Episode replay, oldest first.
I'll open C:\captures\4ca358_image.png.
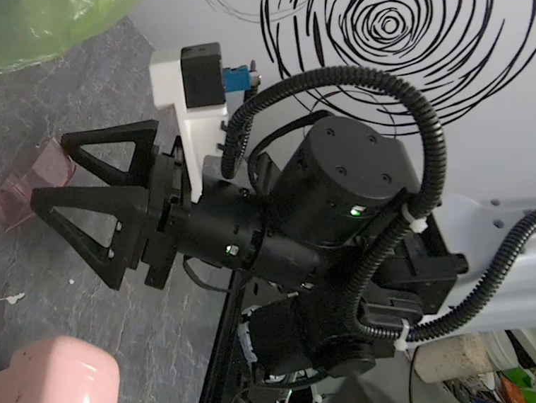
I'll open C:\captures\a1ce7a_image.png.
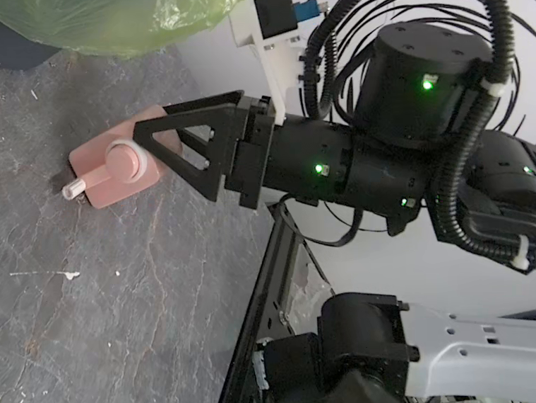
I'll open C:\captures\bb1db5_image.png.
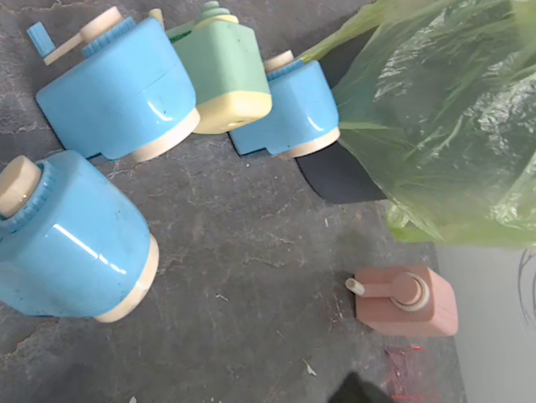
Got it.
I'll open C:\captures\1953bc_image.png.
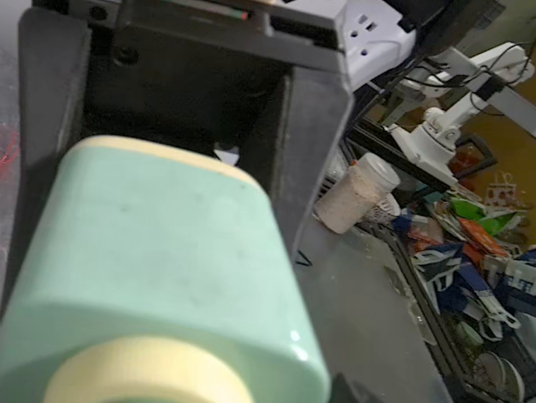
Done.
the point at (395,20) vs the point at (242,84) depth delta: 12.1 inches
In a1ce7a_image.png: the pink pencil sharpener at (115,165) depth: 14.4 inches
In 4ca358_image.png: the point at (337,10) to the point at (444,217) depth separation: 9.9 inches
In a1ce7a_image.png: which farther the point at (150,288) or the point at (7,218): the point at (150,288)
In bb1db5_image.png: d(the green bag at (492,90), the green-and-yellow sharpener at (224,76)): 7.4 inches
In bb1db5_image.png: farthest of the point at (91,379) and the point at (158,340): the point at (158,340)
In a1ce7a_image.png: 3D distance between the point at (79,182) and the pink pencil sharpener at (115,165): 1.4 inches
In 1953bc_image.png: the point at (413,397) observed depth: 27.9 inches
